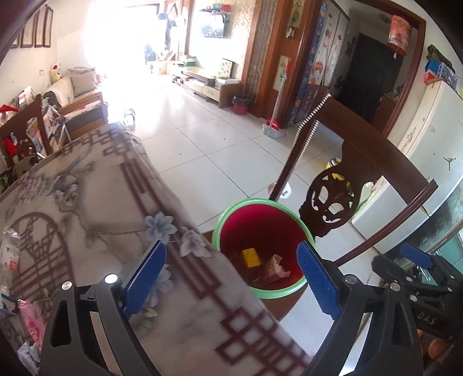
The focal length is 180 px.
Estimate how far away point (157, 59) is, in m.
3.270
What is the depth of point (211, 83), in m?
2.253
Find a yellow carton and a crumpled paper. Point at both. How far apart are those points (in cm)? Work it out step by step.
Yellow carton: at (251, 257), depth ≈ 46.4 cm
Crumpled paper: at (273, 267), depth ≈ 43.0 cm
Gap in the image plane ≈ 6.0 cm
Depth gap = 46.4 − 43.0 = 3.4 cm
Total distance = √(gap in the image plane² + depth gap²) = √(6.0² + 3.4²) = 6.9 cm
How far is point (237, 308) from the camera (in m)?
0.216
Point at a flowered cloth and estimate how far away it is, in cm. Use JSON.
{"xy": [87, 208], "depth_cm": 27.7}
